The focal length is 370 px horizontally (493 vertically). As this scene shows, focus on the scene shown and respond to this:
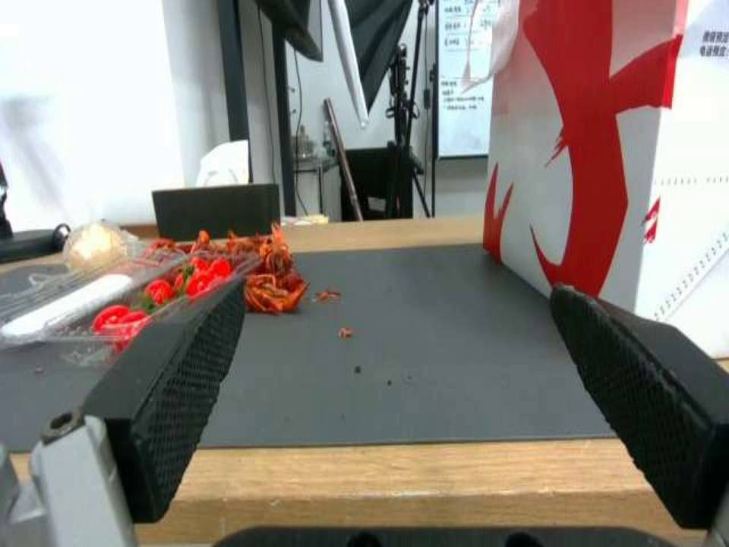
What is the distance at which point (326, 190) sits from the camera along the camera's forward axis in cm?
227.1

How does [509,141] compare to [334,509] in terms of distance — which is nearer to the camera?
[334,509]

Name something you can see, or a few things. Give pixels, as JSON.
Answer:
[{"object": "clear plastic tray", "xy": [84, 301]}]

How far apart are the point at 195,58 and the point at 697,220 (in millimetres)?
981

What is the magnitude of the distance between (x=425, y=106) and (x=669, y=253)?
2462 millimetres

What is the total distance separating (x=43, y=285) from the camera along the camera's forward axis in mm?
421

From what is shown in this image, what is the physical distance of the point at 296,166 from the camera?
5.886 feet

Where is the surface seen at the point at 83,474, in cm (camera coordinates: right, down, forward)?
(-4.9, 2.6, 6.3)

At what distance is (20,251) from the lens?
67.1 cm

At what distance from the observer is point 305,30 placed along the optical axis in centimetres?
121.0

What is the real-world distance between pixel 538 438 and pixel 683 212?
153mm

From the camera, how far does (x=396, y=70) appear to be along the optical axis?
6.614 ft

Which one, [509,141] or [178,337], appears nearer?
[178,337]

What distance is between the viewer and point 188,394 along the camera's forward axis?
88mm

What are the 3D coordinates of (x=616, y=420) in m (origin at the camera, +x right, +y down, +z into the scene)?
(0.065, 0.028, 0.095)

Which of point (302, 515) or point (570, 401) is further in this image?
point (570, 401)

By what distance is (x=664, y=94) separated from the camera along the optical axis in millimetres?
222

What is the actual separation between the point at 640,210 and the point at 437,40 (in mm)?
2488
